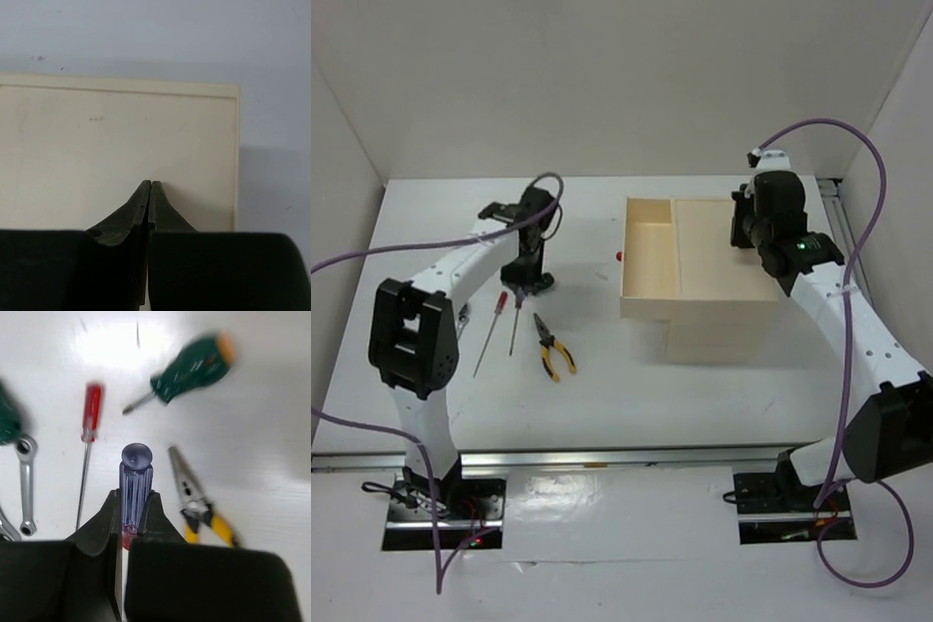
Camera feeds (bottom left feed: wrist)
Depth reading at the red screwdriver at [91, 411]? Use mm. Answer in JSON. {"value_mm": 222}
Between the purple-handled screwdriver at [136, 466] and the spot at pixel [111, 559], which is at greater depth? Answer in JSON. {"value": "purple-handled screwdriver at [136, 466]"}
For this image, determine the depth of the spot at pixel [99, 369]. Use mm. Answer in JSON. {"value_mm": 211}
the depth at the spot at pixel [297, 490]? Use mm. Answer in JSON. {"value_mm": 236}
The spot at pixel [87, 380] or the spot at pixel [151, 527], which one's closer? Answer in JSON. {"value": "spot at pixel [151, 527]"}
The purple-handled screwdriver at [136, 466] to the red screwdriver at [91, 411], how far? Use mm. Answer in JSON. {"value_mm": 116}
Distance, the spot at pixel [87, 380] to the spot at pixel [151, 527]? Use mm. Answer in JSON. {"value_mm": 169}
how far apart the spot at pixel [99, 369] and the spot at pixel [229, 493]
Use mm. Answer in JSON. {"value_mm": 164}
